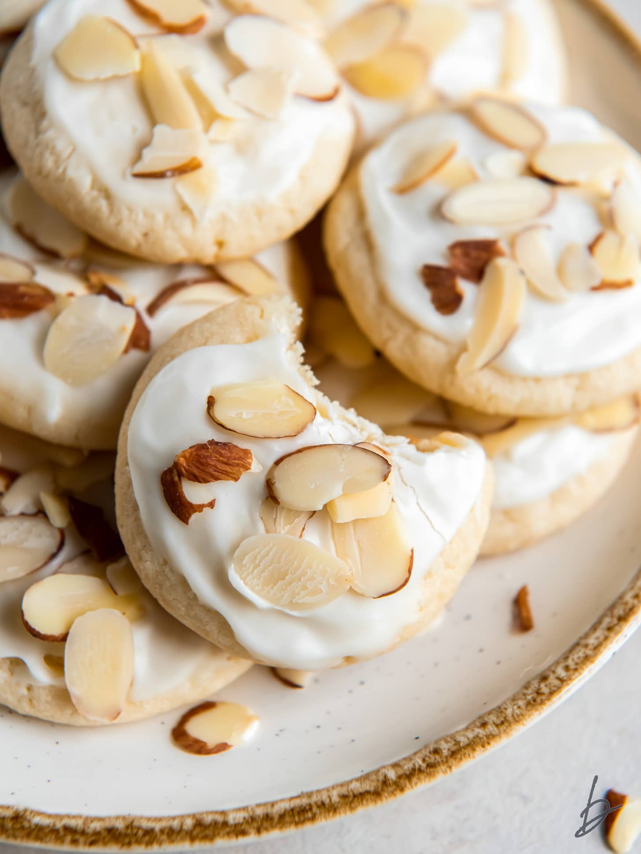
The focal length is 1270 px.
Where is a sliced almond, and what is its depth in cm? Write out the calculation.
Location: (291, 571)
Endpoints: (233, 556), (349, 588)
Size in the image = √((349 − 233)² + (588 − 556)²) = 120 px
Actual size ≈ 1.9 cm
Depth = focal length × actual size ÷ size in the image = 1270 × 1.9 ÷ 120 = 20.1 cm
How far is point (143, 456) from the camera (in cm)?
20.8
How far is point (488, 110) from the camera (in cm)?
24.9
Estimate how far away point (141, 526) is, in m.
0.21
